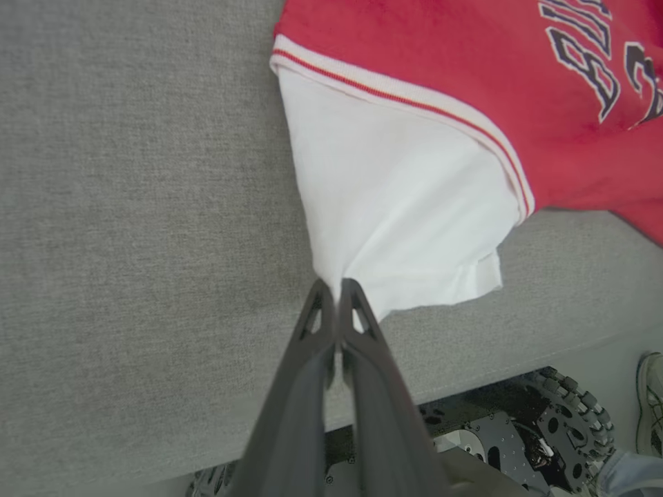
the depth at the point at [331, 239]? Reply in plain English. Around 5.1 inches.
Estimate the distance between the camera and the point at [341, 230]. Reply in plain English. About 5.1 inches.
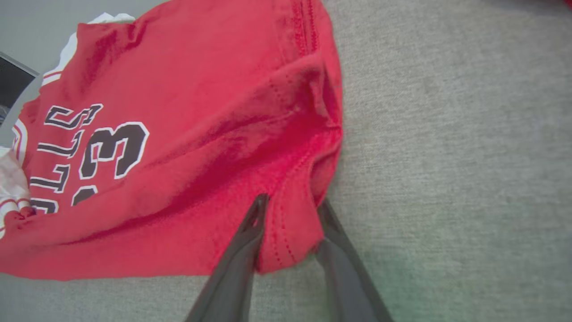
the depth at the point at [514, 175]? Reply in plain English. Around 3.1 inches.
Estimate the distance between the camera and the point at [401, 201]. Reply in plain English. About 3.5 inches.
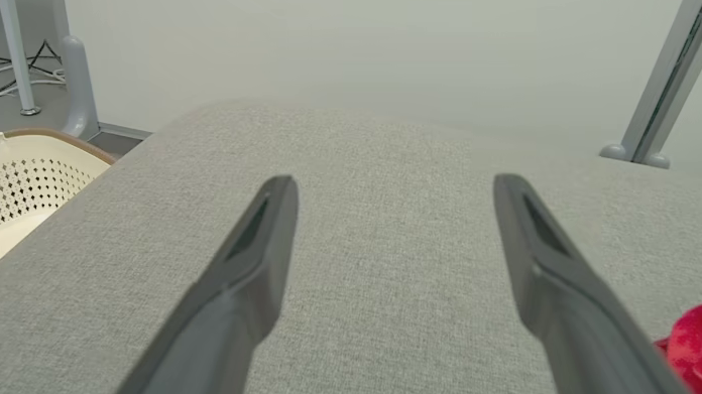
the depth at the point at [403, 142]? Reply in plain English. Around 17.7 inches.
Estimate the distance between the camera and the point at [381, 224]. Reply in plain English. About 13.4 inches.
